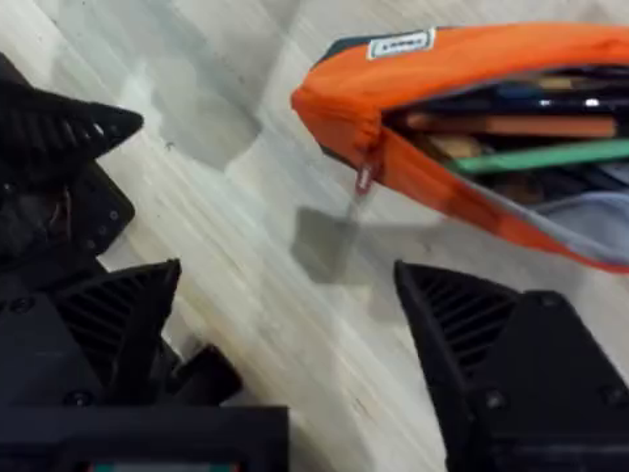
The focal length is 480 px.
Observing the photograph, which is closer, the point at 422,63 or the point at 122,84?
the point at 422,63

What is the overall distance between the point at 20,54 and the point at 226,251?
0.258 meters

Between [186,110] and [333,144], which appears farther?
[186,110]

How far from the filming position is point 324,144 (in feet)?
1.017

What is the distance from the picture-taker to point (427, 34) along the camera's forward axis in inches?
10.65

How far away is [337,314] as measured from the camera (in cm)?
37.7

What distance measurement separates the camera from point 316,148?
34.9 centimetres

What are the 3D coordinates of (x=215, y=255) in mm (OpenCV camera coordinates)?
(-83, 16, 398)

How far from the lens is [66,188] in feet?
1.354

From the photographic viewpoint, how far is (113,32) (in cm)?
37.6

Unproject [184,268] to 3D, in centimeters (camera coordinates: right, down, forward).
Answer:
(-11.4, 2.8, 41.1)

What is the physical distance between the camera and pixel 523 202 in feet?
0.931

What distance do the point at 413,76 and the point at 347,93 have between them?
0.033m

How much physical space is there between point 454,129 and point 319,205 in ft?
0.386

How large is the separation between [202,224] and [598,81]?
285mm

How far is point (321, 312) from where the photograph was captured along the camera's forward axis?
1.249ft

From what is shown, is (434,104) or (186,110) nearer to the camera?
(434,104)

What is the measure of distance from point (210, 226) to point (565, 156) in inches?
10.12

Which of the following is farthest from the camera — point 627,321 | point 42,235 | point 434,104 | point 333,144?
point 42,235

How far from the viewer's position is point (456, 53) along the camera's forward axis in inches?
9.45

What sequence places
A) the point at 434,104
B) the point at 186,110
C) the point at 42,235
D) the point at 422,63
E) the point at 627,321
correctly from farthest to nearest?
the point at 42,235 > the point at 186,110 > the point at 627,321 > the point at 434,104 > the point at 422,63

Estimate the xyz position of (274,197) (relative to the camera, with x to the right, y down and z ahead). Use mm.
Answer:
(-31, -30, 369)

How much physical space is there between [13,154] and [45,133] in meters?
0.016
